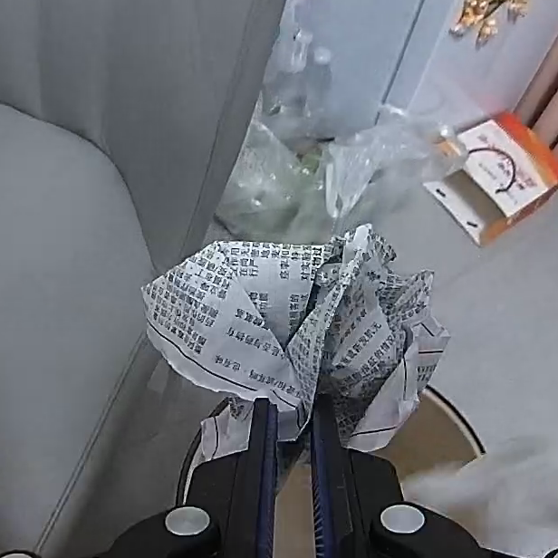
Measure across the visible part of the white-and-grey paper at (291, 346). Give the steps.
True span ≈ 6.9 cm
Edge pixels: (167, 361), (443, 329)
Span in the image = √((443 - 167)² + (361 - 329)²) = 278 px
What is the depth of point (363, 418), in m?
0.12
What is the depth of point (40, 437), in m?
0.34
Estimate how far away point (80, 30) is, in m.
0.40
